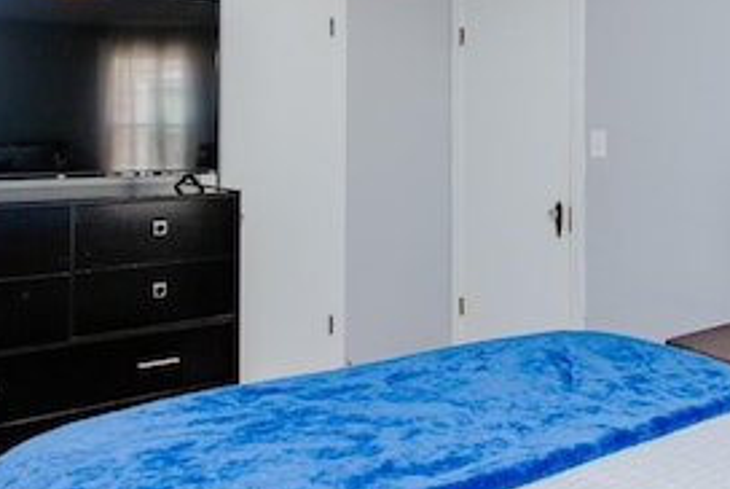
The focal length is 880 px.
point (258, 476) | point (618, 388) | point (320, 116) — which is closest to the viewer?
point (258, 476)

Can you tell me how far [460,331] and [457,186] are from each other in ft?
2.43

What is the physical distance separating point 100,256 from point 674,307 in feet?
7.27

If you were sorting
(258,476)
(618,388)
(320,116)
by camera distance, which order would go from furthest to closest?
(320,116), (618,388), (258,476)

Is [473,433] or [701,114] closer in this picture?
[473,433]

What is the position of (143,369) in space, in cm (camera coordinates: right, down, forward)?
(-75, 41, 309)

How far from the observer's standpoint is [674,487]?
57.0 inches

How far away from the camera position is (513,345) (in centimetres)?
222

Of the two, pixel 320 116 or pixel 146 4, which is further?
pixel 320 116

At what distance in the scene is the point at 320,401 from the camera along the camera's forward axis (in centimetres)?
181

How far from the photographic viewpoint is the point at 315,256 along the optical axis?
4149 millimetres

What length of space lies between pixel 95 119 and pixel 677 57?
2.26m

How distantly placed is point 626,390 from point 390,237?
2.60 metres

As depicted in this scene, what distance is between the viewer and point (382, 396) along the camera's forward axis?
1842mm

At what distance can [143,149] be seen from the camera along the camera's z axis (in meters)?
3.23

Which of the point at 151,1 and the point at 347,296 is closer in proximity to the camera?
the point at 151,1

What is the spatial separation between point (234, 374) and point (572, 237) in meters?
1.65

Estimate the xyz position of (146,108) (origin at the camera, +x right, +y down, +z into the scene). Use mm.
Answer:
(-802, -502, 3207)

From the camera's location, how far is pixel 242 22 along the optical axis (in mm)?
3798

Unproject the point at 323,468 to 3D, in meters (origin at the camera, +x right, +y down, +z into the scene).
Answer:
(-0.07, 0.35, 1.48)

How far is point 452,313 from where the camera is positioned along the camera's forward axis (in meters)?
4.66

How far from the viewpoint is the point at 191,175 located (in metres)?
3.39

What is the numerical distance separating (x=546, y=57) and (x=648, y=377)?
235cm
